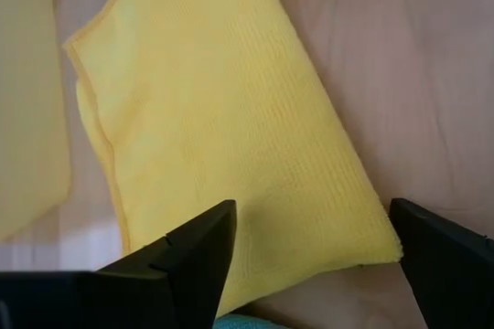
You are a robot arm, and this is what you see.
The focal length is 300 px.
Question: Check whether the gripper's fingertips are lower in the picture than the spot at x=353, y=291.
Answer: No.

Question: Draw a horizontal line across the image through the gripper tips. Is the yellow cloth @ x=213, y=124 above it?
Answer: Yes.

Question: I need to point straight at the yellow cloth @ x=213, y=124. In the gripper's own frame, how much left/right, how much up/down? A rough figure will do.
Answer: Go 4 centimeters left and 3 centimeters up.

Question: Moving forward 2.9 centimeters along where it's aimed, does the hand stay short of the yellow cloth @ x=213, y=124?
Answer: Yes

